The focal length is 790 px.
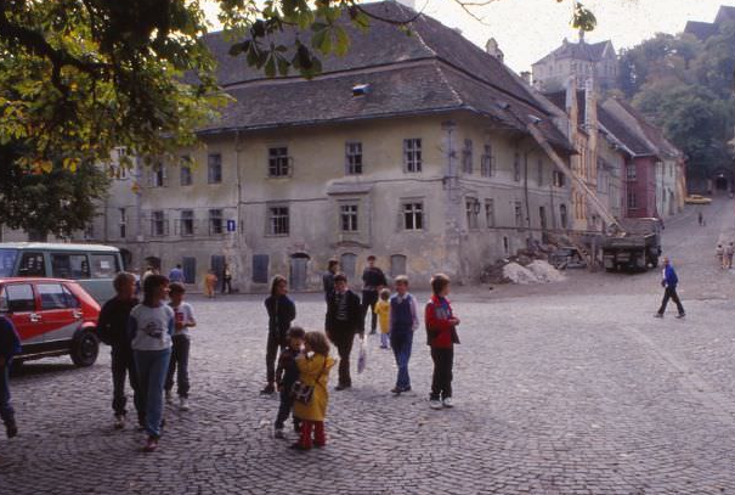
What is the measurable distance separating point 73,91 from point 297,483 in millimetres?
6709

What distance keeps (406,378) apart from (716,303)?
16933 millimetres

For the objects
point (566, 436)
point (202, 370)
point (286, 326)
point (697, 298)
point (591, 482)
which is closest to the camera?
point (591, 482)

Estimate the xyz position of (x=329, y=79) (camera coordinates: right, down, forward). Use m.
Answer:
(-1.80, -8.05, 37.95)

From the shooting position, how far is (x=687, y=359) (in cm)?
1276

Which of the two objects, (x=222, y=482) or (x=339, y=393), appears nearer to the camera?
(x=222, y=482)

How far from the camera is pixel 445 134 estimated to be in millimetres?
33933

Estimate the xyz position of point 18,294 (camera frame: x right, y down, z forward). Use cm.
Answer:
(-540, 73, 1262)

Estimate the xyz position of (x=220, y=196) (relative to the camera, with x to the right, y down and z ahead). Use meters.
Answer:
(-7.30, -2.55, 39.81)

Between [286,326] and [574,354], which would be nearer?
[286,326]

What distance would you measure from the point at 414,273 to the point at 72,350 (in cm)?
2224

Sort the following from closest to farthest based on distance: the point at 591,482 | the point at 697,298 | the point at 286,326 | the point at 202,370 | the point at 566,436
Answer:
the point at 591,482, the point at 566,436, the point at 286,326, the point at 202,370, the point at 697,298

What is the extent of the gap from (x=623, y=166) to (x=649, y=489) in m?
65.5

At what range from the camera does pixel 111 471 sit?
697cm

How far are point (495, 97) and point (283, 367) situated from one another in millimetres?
34475

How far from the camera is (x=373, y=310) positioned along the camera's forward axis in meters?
16.2

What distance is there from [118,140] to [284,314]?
349cm

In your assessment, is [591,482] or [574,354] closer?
[591,482]

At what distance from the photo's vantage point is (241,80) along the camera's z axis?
40.8 meters

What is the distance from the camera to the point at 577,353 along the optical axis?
1374 centimetres

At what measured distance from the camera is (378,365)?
41.6ft

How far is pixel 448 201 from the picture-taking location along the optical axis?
33.9 metres

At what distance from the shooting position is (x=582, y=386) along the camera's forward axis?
1051 centimetres
